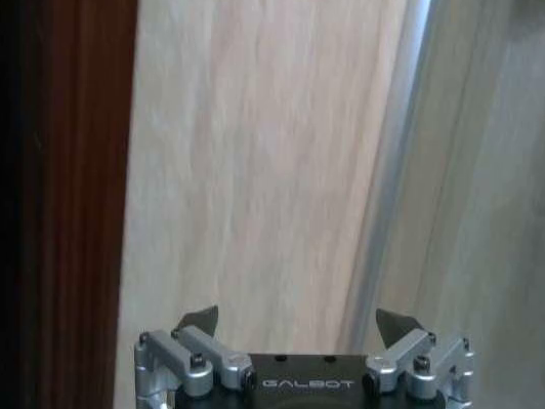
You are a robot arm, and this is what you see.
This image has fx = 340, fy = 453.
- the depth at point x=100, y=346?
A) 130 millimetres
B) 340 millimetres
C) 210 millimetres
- B
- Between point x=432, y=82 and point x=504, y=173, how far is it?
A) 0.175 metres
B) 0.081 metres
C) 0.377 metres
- A
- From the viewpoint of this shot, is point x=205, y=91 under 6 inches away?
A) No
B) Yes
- A
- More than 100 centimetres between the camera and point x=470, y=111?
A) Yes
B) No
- B
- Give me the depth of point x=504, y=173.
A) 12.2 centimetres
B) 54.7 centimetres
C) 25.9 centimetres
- B
